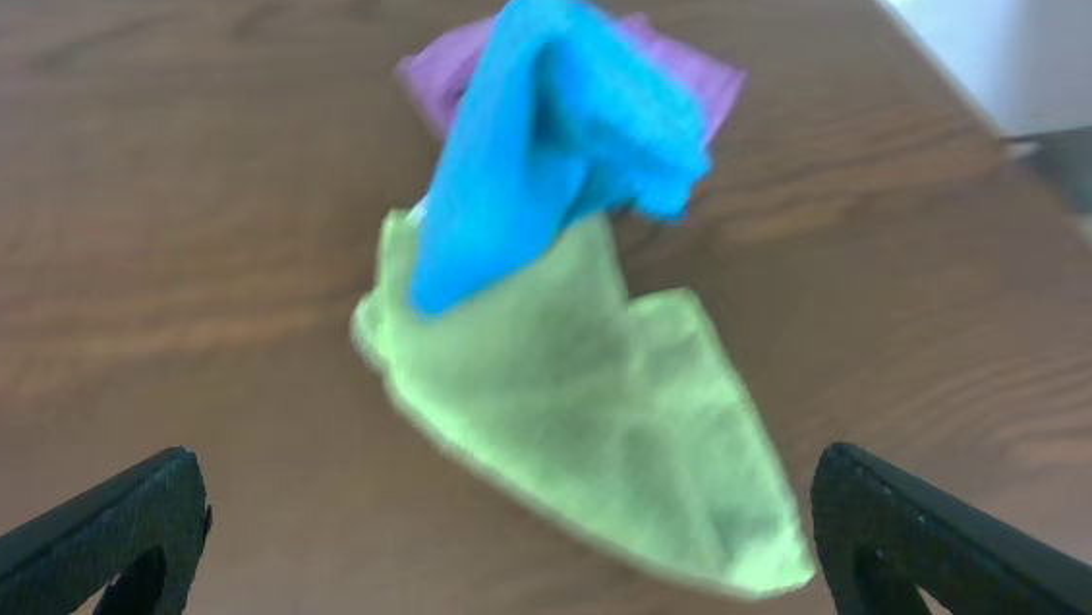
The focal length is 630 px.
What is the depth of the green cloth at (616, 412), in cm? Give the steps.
Actual span ≈ 29.3 cm
Opposite edges: (387, 217), (810, 576)
Span in pixels = √((810 - 387)² + (576 - 217)²) = 555 px
Depth = focal length · actual span / span in pixels = 630 · 29.3 / 555 = 33.3 cm
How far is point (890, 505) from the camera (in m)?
0.075
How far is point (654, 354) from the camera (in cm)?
35.4
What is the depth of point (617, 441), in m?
0.312
